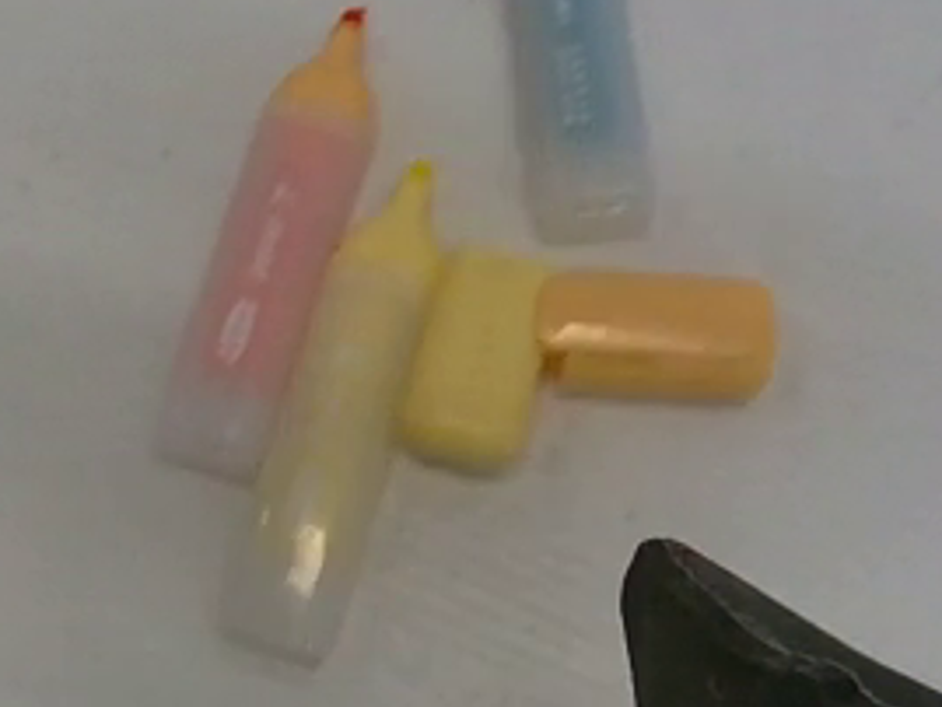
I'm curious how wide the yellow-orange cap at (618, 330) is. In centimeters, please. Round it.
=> 2 centimeters
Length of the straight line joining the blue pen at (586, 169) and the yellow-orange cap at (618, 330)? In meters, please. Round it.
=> 0.04 meters
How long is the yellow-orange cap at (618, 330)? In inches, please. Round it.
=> 2 inches
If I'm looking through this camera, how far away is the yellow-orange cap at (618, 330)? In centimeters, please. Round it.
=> 26 centimeters
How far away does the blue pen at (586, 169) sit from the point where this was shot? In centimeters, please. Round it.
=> 27 centimeters
